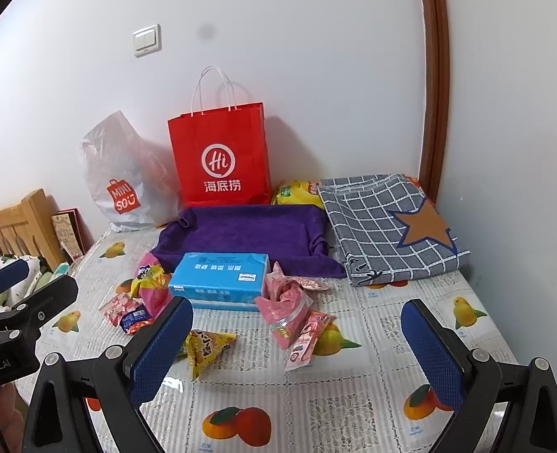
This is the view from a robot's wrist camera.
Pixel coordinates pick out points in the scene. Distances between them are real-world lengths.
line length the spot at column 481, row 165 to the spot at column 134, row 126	94.6 centimeters.
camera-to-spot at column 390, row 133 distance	64.2 centimeters.
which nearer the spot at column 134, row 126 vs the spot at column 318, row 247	The spot at column 318, row 247.
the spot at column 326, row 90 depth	59.2 centimeters.
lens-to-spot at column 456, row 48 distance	41.1 centimeters.
